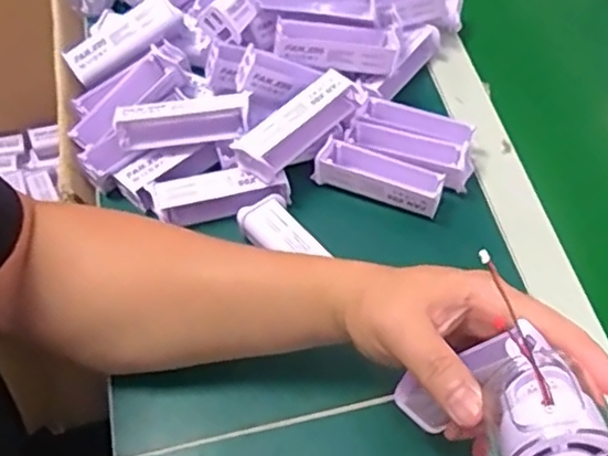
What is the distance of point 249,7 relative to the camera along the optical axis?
1.976ft

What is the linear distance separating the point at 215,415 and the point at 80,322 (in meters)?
0.103

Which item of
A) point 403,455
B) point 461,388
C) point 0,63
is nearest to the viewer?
point 461,388

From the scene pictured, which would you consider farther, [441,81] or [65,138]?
[441,81]

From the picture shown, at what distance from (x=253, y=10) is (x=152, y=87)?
0.352ft

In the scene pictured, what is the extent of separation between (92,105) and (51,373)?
0.744 feet

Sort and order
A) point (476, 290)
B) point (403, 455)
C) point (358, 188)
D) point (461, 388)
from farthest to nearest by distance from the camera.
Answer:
point (358, 188)
point (403, 455)
point (476, 290)
point (461, 388)

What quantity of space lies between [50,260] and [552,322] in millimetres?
301

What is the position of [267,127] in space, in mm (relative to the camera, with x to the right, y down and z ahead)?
(-25, -73, 523)

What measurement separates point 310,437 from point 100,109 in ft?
1.021

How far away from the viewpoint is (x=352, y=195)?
1.817 feet

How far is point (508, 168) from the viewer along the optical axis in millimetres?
564

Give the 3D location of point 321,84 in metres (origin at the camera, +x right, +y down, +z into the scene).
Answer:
(0.015, -0.108, 0.532)

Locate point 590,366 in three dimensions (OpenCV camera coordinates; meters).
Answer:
(0.137, 0.065, 0.307)

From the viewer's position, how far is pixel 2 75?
93.6cm

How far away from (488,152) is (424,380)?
0.293 metres

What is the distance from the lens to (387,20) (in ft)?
1.941

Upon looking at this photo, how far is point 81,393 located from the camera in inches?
24.04

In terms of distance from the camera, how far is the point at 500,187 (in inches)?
21.77

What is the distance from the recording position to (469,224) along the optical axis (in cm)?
52.7

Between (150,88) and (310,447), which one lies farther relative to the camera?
(150,88)

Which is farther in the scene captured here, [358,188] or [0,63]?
[0,63]

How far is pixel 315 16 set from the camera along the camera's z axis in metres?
0.573
